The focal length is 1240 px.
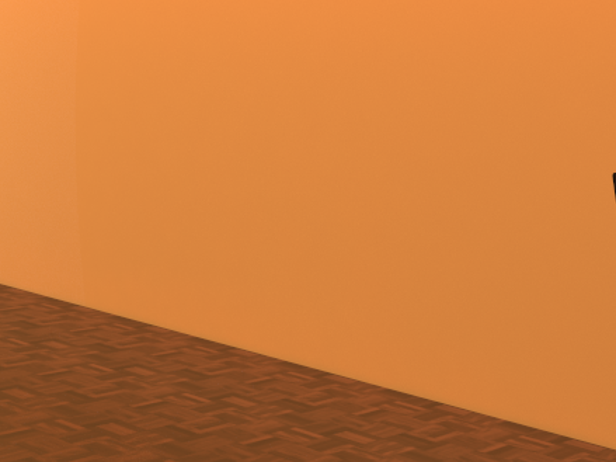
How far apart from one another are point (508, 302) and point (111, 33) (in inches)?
74.1

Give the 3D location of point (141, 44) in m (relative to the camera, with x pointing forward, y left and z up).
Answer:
(4.34, 0.58, 0.65)

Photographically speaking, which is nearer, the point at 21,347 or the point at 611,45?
the point at 611,45

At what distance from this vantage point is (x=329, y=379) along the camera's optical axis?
3.74 meters

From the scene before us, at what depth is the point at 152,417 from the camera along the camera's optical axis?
3251 mm

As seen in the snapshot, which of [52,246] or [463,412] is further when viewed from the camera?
[52,246]

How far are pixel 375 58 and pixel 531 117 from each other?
1.87ft

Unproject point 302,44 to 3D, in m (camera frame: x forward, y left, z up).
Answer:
(3.82, 0.02, 0.57)

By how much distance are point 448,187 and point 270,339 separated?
86cm

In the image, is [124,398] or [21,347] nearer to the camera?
[124,398]

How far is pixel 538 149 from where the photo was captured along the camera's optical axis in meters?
3.27

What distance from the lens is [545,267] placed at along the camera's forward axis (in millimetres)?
3273

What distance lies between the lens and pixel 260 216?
157 inches

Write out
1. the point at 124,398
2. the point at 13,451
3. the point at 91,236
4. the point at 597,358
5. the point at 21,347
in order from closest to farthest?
the point at 13,451 < the point at 597,358 < the point at 124,398 < the point at 21,347 < the point at 91,236

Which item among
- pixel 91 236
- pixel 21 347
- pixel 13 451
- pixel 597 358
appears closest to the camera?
pixel 13 451

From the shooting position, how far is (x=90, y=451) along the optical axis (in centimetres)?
295

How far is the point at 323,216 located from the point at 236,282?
1.47ft

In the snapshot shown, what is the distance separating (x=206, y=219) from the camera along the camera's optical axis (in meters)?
4.16

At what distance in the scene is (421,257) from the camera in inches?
140

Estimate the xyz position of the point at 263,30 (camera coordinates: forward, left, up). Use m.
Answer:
(3.94, 0.14, 0.64)

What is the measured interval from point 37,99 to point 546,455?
257 centimetres

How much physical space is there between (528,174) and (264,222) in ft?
3.30

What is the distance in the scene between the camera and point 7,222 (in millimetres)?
4948
